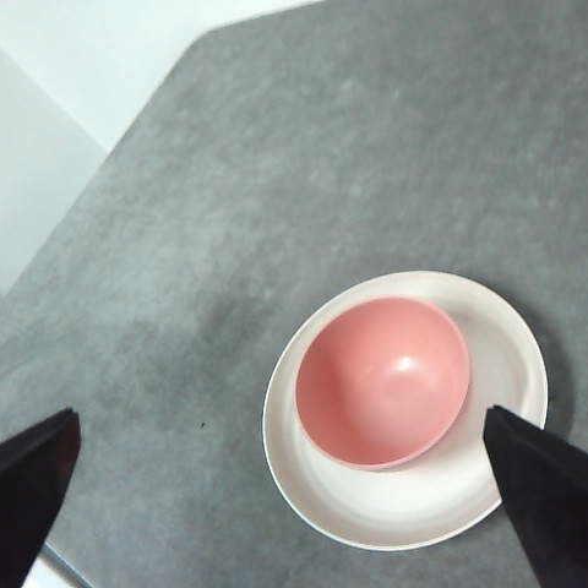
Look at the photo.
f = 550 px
What's the sideways correction so the jaws line up with the plate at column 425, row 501? Answer: Right: 9.0 centimetres
gripper pushed 30 centimetres where it points... still short of the plate? Answer: No
The bowl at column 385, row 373 — depth? Answer: 41.3 centimetres
